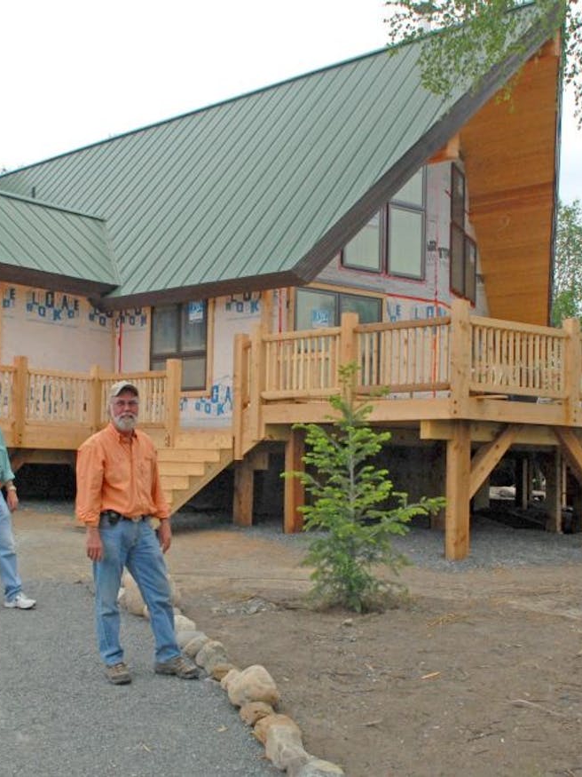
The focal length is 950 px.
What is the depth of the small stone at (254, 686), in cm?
514.1
